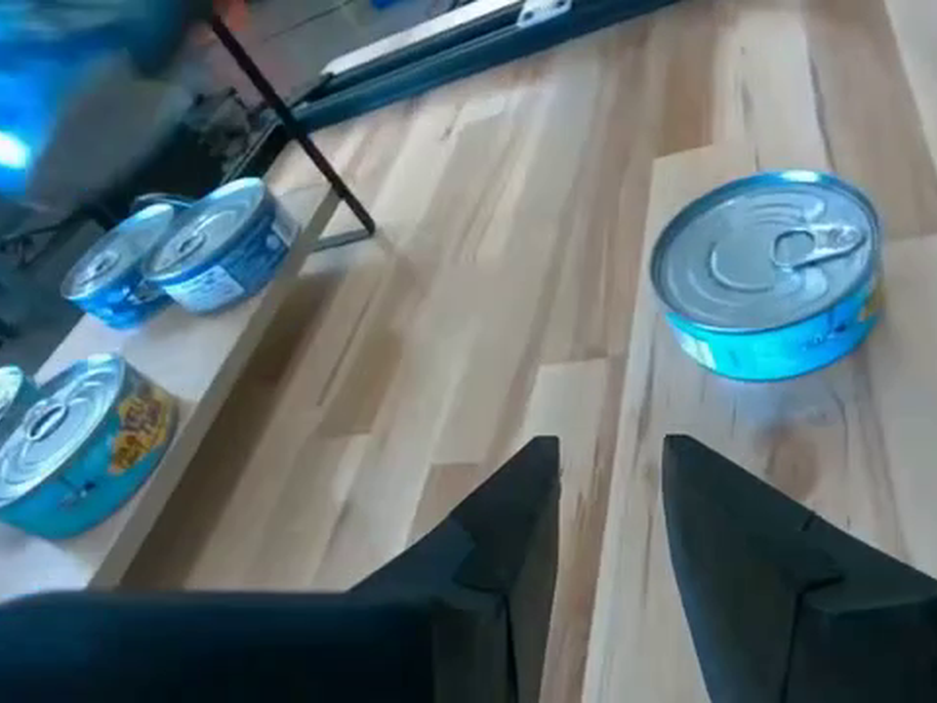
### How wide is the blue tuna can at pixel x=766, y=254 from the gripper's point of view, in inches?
3.0 in

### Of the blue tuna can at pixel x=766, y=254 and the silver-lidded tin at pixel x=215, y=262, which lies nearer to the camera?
the blue tuna can

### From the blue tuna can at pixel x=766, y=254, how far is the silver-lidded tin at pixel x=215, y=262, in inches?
11.3 in

